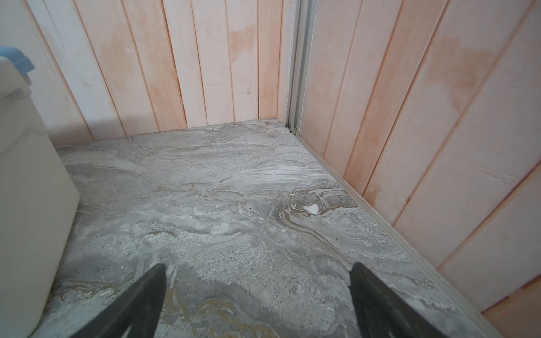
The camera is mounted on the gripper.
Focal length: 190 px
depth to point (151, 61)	39 cm
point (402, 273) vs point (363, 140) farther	point (363, 140)
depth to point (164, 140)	42 cm
